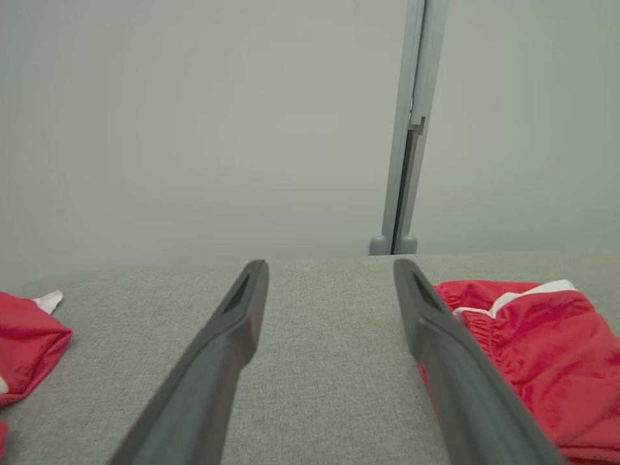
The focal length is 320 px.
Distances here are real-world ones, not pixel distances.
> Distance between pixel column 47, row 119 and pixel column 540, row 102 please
~95cm
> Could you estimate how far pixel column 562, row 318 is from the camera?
About 23cm.
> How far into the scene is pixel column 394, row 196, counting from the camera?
The depth is 71cm.
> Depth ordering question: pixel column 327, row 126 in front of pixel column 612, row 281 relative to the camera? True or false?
false
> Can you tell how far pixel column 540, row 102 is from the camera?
Its depth is about 62cm.
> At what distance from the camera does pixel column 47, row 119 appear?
Estimated at 61cm.
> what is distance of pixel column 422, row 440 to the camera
I'd estimate 18cm.
